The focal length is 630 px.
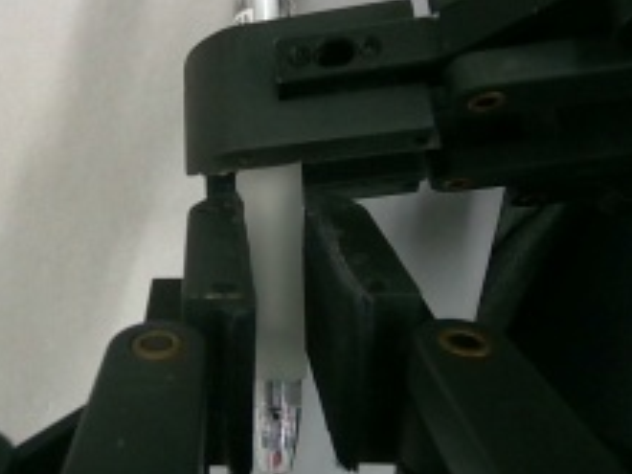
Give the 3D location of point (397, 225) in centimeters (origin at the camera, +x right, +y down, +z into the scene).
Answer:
(2.2, -0.3, 17.9)

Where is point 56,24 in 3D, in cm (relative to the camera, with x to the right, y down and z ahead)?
(-6.9, -5.6, 15.4)

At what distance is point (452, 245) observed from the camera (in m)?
0.184

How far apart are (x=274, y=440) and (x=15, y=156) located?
10.4 cm

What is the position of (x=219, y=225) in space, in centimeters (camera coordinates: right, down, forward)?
(-1.4, -0.2, 9.0)

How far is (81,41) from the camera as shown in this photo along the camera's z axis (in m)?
0.156

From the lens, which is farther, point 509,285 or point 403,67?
point 509,285

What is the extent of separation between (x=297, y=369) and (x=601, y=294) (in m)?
0.169

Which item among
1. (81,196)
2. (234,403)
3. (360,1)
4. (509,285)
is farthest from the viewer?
(509,285)

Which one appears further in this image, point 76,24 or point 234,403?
point 76,24

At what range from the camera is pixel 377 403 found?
0.245ft

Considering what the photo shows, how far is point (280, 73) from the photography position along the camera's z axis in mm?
83

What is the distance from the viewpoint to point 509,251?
0.698 feet

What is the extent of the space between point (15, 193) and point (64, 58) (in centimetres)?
3.8

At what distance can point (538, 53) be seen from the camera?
0.299 feet

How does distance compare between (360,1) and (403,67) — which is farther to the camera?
(360,1)

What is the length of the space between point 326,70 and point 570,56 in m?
0.034

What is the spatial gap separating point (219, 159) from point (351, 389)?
0.116 ft

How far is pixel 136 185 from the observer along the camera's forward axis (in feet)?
0.516

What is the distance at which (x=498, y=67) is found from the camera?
9.1 cm

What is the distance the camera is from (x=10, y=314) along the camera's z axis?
0.473ft

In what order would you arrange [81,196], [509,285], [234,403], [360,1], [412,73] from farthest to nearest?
1. [509,285]
2. [360,1]
3. [81,196]
4. [412,73]
5. [234,403]
